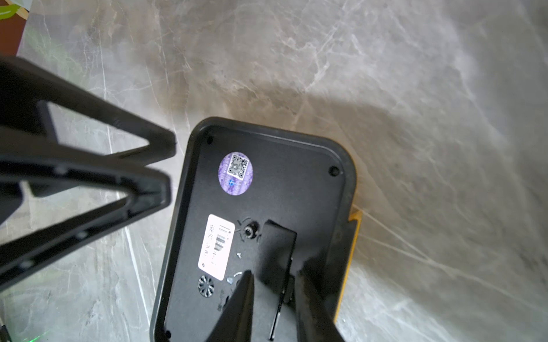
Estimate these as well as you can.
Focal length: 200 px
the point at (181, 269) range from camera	121 millimeters
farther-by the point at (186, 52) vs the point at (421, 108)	66 millimeters
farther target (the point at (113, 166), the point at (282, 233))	The point at (282, 233)
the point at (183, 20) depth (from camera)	182 millimeters
